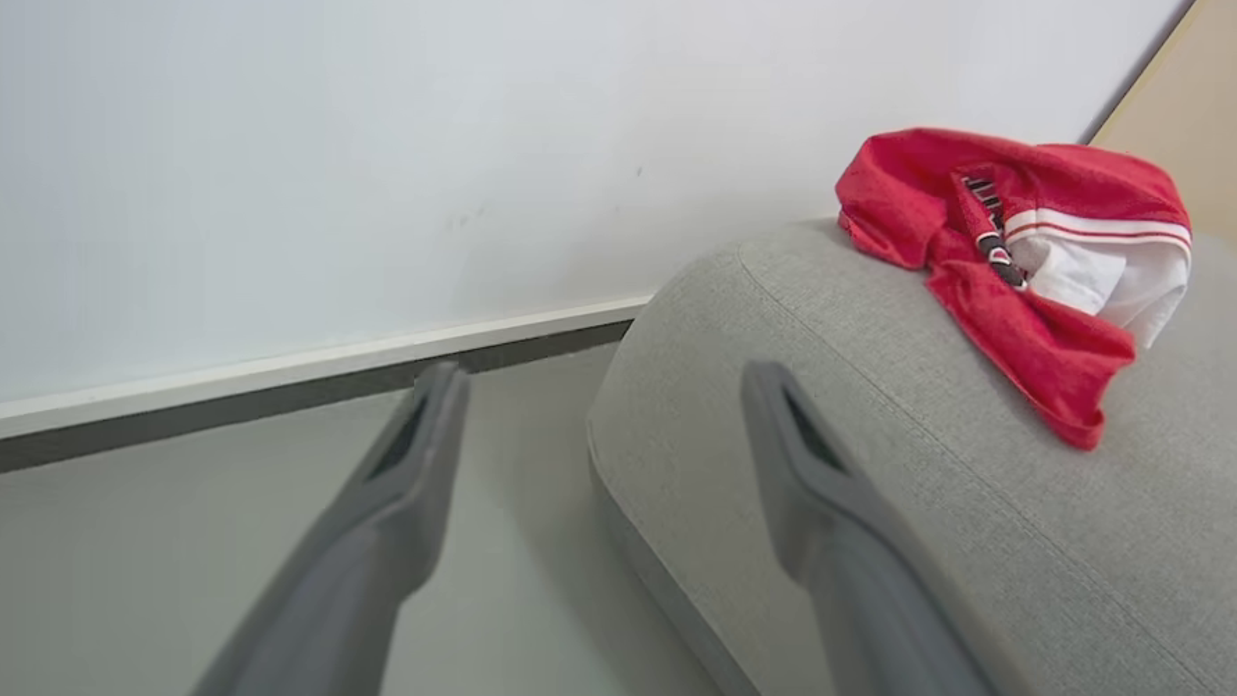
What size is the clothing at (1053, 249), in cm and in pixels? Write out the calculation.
Actual size: about 20.1 cm
Edge pixels: (925, 130), (1152, 341)
Size in pixels = sqrt((1152 - 925)^2 + (341 - 130)^2) = 310 px
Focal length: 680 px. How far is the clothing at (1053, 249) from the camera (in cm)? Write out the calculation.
Distance from the camera = focal length * actual size / size in pixels = 680 * 20.1 / 310 = 44.1 cm
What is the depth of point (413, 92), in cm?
52.2
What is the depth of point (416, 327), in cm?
69.6
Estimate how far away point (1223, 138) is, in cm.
123.7
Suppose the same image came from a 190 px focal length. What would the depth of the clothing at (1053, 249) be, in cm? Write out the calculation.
Distance from the camera = focal length * actual size / size in pixels = 190 * 20.1 / 310 = 12.3 cm
